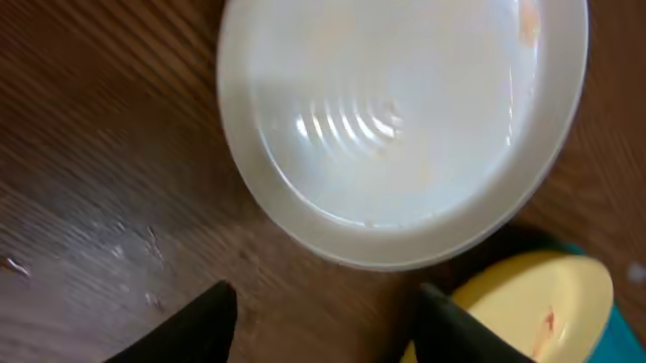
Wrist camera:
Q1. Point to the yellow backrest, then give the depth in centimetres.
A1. No yellow backrest visible

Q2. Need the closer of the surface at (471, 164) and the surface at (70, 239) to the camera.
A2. The surface at (70, 239)

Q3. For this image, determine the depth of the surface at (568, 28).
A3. Approximately 18 cm

